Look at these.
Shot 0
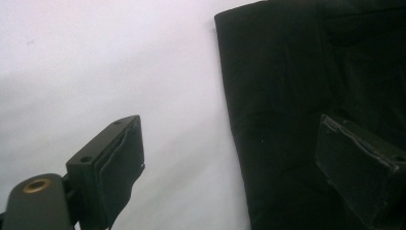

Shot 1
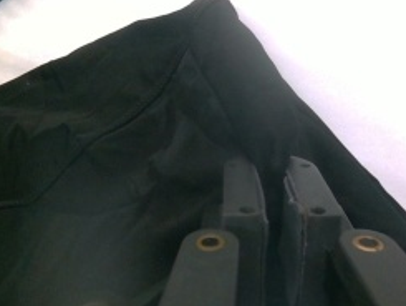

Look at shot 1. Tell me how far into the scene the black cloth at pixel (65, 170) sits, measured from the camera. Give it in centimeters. Somewhere near 19.3 centimetres.
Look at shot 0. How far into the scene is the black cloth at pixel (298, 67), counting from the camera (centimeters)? Approximately 18.8 centimetres.
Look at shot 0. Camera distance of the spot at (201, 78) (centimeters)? Roughly 18.7 centimetres.
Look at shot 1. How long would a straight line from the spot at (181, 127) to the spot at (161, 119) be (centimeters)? Straight line: 1.4 centimetres.
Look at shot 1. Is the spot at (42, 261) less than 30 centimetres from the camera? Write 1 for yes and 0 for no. 1
